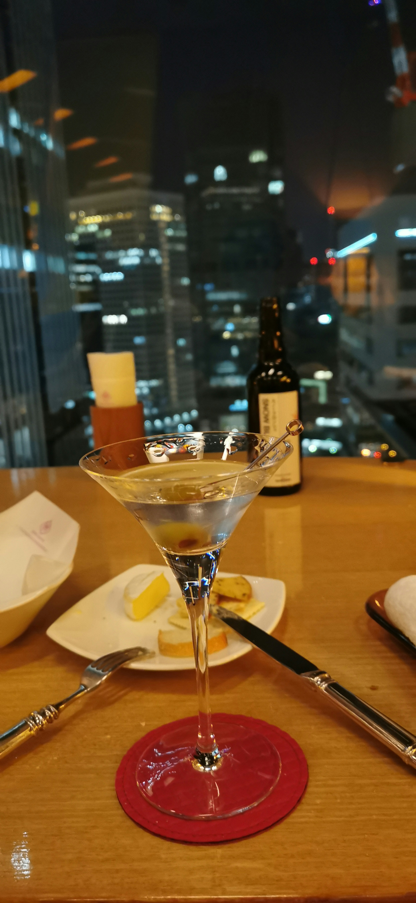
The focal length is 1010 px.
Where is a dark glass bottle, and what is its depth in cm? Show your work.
Location: (274, 395)
Edges: (265, 298), (283, 495)
Apparent size = sqrt((283 - 265)^2 + (495 - 298)^2) = 198 px
Real size: about 20.5 cm
Depth = focal length * real size / apparent size = 1010 * 20.5 / 198 = 104.6 cm
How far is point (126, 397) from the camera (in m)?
1.20
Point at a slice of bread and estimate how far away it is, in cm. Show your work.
Location: (184, 642)
Edges: (159, 644), (226, 639)
Apparent size = sqrt((226 - 159)^2 + (644 - 639)^2) = 67 px
Real size: about 4.4 cm
Depth = focal length * real size / apparent size = 1010 * 4.4 / 67 = 66.3 cm
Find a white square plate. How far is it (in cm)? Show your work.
Location: (122, 633)
Edges: (46, 631), (281, 613)
Apparent size = sqrt((281 - 46)^2 + (631 - 613)^2) = 236 px
Real size: about 16.5 cm
Depth = focal length * real size / apparent size = 1010 * 16.5 / 236 = 70.6 cm
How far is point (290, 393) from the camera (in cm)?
103.9
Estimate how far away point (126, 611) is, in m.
0.73
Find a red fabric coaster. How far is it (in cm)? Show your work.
Location: (217, 826)
Edges: (119, 801), (307, 779)
Apparent size = sqrt((307 - 119)^2 + (801 - 779)^2) = 189 px
Real size: about 9.9 cm
Depth = focal length * real size / apparent size = 1010 * 9.9 / 189 = 52.9 cm
